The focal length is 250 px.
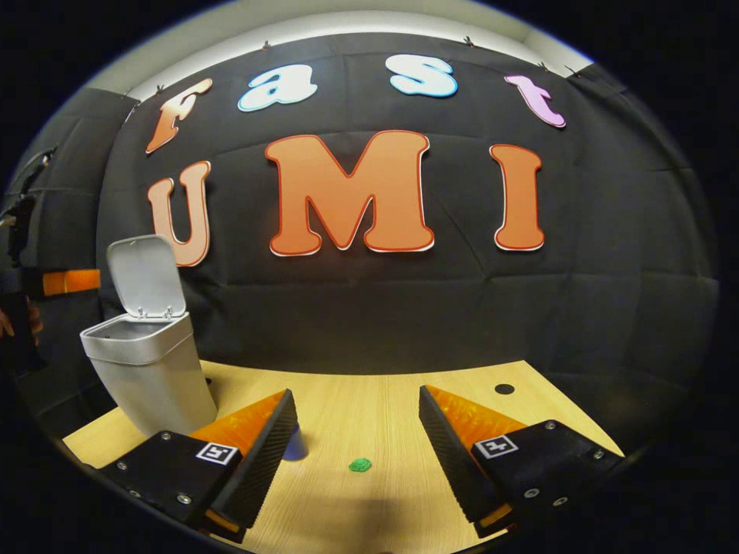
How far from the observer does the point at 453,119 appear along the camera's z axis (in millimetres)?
480

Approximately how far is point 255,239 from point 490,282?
61.7 cm

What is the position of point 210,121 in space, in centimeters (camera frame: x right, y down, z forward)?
(-47.1, -55.5, 49.0)

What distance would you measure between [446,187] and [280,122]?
0.467 m

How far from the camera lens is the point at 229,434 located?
0.078 metres

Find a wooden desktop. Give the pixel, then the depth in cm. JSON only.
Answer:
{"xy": [363, 419], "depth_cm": 47.9}

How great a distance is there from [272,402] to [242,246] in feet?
1.829

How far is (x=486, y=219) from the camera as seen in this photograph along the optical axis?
54.5 centimetres

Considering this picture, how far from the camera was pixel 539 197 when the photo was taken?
0.519 m

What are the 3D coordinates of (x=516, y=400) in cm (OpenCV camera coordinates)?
(40.3, 36.4, 49.0)

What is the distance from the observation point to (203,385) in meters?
0.423

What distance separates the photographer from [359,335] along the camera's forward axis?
25.11 inches

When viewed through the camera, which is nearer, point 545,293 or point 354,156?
point 354,156

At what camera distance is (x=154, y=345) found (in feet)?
0.942

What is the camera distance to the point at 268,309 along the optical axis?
62.1 cm

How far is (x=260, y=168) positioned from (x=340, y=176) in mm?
214

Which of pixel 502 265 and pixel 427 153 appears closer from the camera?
pixel 427 153

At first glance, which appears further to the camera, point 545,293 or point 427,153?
point 545,293
